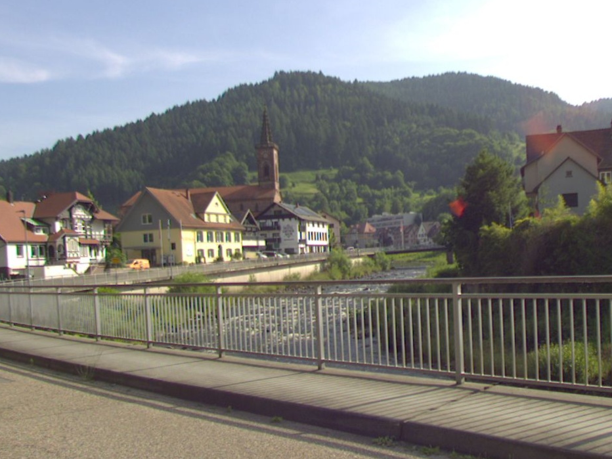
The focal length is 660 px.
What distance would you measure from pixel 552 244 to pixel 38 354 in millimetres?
34507

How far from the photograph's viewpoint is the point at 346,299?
8406mm

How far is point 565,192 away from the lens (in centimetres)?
5842

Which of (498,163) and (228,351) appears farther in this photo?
(498,163)

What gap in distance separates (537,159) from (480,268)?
86.5 feet

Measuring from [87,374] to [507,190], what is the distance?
47.2m

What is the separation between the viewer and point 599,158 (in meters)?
68.4

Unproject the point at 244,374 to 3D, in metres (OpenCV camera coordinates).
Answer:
(-0.85, 2.00, 9.24)

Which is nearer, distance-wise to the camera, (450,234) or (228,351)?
(228,351)

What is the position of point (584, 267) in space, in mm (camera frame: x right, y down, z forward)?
(19030, 2511, 43102)

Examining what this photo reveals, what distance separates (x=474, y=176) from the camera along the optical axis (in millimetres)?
53912

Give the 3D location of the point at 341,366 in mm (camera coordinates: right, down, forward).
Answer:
(474, 1743, 8450)

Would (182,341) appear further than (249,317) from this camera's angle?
Yes

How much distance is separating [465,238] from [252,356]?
1836 inches

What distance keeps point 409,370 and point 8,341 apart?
12782mm

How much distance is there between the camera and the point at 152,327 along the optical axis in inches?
478

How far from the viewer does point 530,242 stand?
41610 millimetres

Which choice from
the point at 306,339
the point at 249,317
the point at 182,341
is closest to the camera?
the point at 306,339

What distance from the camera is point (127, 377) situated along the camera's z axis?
9.81m

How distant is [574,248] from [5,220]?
68.0m

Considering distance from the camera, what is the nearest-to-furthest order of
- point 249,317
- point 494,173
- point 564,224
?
point 249,317, point 564,224, point 494,173

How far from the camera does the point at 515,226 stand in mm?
44617

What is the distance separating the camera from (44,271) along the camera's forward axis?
80989mm
